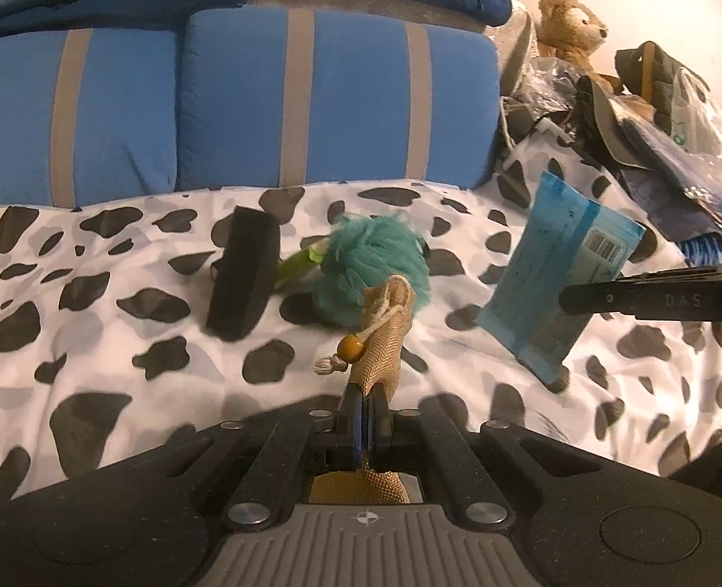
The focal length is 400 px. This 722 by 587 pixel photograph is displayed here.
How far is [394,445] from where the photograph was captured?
0.100 m

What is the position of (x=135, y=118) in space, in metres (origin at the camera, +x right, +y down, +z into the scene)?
(-0.351, -0.274, 0.514)

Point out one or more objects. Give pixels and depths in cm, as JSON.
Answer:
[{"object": "black sponge block", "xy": [242, 281], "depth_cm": 38.0}, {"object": "teal bath pouf", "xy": [375, 260], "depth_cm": 37.4}, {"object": "tan burlap pouch", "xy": [382, 341], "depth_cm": 15.2}, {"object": "teddy bear", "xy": [573, 21], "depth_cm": 77.5}, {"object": "cow-print bedspread", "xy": [98, 351], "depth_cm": 32.7}]

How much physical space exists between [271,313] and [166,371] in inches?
5.32

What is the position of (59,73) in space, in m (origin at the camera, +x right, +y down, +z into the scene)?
(-0.468, -0.343, 0.421)

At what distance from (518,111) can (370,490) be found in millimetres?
796

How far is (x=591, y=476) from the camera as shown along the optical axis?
63 mm

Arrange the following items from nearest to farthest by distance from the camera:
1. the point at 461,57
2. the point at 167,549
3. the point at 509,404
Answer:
the point at 167,549, the point at 509,404, the point at 461,57

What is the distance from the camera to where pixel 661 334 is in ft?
1.489

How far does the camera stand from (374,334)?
0.155 meters

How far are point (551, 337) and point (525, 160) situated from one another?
553mm

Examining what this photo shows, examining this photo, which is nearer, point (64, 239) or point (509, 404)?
point (509, 404)

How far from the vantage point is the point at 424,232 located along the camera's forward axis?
59.4cm

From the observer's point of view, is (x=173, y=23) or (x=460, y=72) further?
(x=460, y=72)

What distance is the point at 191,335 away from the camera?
1.233 feet

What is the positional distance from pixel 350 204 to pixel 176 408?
42.9 centimetres

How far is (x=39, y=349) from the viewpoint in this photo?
32.0 centimetres

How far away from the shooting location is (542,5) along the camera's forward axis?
807 millimetres
